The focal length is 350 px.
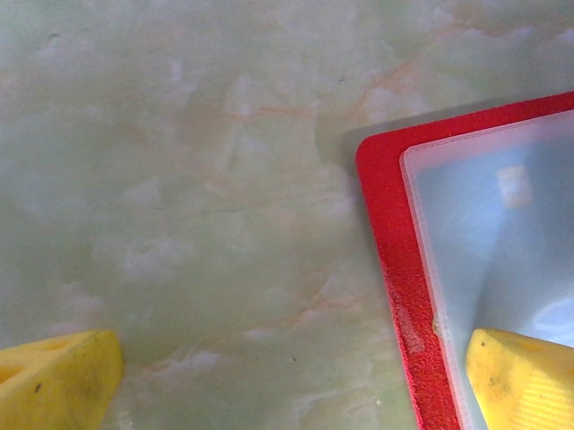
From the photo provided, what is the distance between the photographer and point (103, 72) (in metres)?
0.10

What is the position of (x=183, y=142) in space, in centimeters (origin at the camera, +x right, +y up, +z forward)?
(-2.9, 2.0, 9.9)

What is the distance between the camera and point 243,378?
9.6 centimetres

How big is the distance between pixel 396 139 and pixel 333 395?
74 millimetres

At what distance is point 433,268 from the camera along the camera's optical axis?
98 mm

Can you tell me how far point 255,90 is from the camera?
0.333 ft

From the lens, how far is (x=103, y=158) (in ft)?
0.32

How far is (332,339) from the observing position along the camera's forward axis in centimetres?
9.7

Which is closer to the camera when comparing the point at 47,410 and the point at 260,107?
the point at 47,410

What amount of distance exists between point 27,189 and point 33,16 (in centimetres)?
5.0

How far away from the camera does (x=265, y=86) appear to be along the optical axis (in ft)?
0.33

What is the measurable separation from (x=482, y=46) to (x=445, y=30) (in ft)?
0.04

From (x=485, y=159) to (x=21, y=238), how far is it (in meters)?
0.13

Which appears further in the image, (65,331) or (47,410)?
(65,331)

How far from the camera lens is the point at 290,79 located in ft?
0.34

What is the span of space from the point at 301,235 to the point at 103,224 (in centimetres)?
5.5

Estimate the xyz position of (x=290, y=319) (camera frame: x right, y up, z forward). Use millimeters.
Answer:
(1, -29, 97)

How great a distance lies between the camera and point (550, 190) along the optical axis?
0.10 m

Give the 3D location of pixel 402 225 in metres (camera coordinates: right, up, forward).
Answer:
(0.032, -0.003, 0.099)

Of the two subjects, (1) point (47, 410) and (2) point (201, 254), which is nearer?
(1) point (47, 410)

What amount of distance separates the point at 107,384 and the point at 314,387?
0.05 metres
